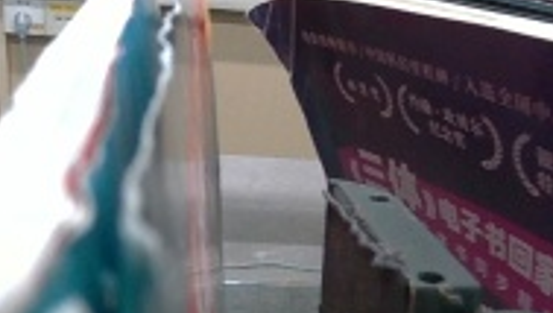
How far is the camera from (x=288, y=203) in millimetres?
2079

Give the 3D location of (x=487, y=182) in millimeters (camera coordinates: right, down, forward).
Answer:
(48, 6, 156)

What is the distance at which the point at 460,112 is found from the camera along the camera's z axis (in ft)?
0.511

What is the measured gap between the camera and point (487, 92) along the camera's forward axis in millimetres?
144

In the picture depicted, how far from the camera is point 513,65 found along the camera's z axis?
0.133 metres

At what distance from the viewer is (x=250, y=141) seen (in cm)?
154.5

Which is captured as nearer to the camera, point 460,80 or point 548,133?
point 548,133

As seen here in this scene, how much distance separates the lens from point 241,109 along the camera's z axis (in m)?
1.499

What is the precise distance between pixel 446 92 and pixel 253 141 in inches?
54.79

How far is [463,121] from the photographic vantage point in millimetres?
156

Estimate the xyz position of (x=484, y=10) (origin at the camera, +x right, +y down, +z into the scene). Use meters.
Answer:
(0.047, -0.033, 0.156)

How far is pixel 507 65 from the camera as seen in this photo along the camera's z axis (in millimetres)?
135

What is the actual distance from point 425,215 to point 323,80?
0.056 meters

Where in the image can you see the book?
(71, 232)

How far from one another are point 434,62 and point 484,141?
2.2 centimetres

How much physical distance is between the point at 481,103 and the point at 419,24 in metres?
0.025
